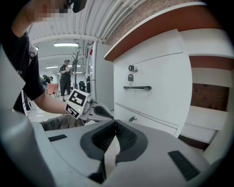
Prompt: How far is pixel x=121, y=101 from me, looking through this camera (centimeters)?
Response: It's roughly 27.4cm from the lens.

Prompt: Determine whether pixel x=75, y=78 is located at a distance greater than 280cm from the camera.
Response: No.

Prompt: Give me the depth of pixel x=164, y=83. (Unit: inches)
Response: Looks like 4.4in.

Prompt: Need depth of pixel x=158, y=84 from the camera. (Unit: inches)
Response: 5.0in from the camera.

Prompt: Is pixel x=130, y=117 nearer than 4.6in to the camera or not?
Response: No.

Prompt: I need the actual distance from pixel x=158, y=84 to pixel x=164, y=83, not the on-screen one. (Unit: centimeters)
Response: It's about 1.7cm.

